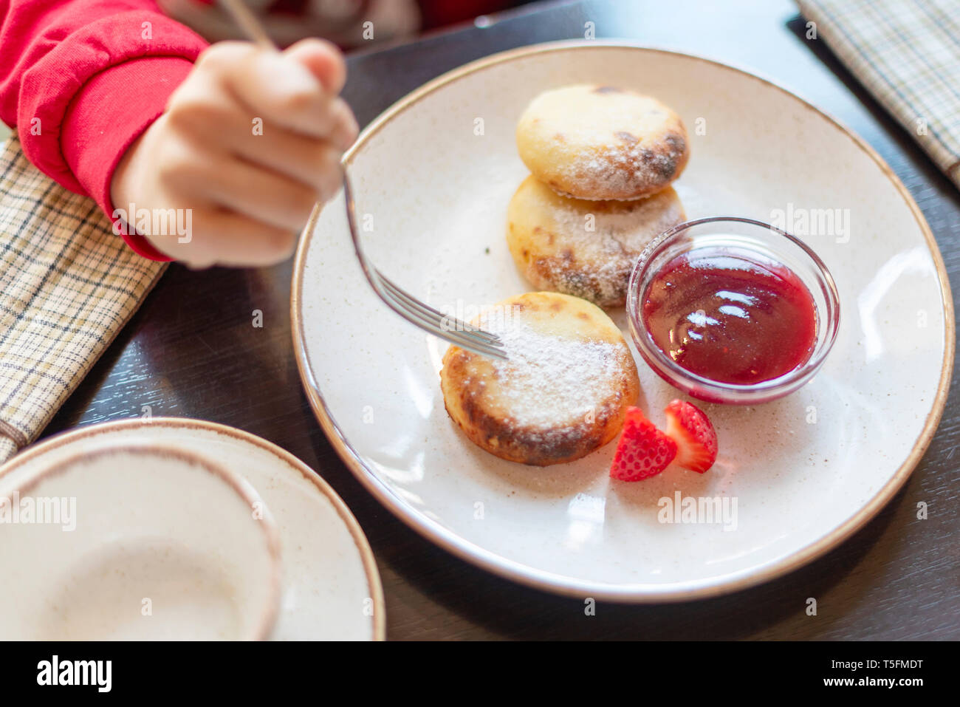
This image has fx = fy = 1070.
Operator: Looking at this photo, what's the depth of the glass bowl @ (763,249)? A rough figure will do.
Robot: around 428 millimetres
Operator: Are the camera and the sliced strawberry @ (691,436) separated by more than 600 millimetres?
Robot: no
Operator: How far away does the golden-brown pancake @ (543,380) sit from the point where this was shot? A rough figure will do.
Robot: around 390 millimetres
